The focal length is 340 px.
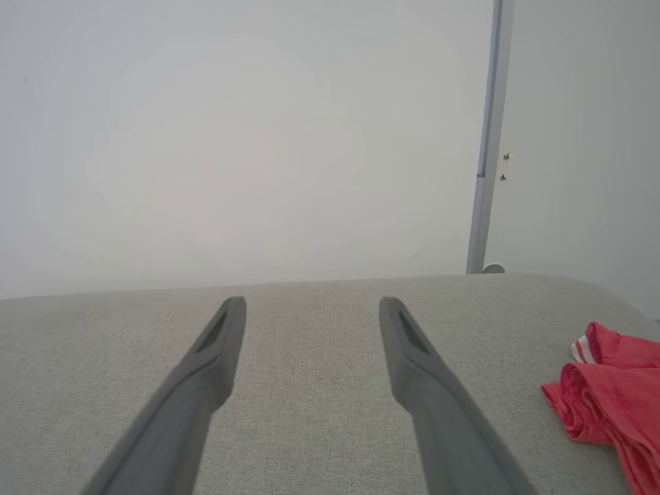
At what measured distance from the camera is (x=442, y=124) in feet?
1.870

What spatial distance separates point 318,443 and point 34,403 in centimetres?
27.5

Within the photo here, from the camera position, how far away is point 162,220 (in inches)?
25.31

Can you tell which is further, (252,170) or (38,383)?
(252,170)

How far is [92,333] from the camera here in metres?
0.388

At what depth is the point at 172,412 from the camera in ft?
0.213

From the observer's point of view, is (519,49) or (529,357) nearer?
(529,357)

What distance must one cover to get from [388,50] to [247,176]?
0.979ft

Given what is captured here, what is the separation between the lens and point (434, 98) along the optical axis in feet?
1.830

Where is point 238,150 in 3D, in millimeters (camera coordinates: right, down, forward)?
(-159, -169, 594)

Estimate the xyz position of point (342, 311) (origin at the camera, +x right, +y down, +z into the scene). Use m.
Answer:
(0.014, 0.074, 0.392)

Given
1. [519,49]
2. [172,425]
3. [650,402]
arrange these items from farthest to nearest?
[519,49] → [650,402] → [172,425]

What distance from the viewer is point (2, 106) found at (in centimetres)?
56.8

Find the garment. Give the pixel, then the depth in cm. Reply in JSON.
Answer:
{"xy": [652, 412], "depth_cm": 20.8}

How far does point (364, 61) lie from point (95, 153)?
494 millimetres

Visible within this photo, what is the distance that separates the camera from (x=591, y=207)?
2.129 feet

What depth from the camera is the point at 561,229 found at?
665 mm

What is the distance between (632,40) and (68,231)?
105.0 centimetres
